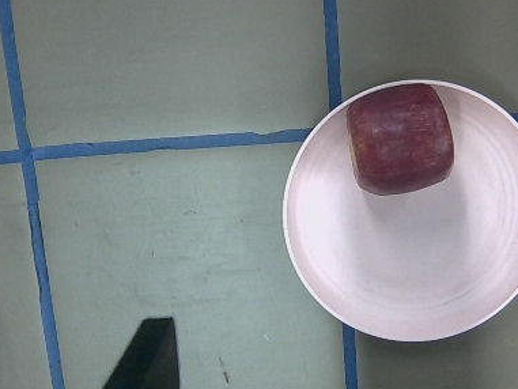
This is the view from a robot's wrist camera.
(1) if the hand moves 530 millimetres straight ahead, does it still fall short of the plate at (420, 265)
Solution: No
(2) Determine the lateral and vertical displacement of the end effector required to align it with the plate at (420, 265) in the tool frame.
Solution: In the end effector's frame, pointing the fingers straight at the plate at (420, 265) calls for a shift of 5.9 centimetres to the right and 9.9 centimetres down.
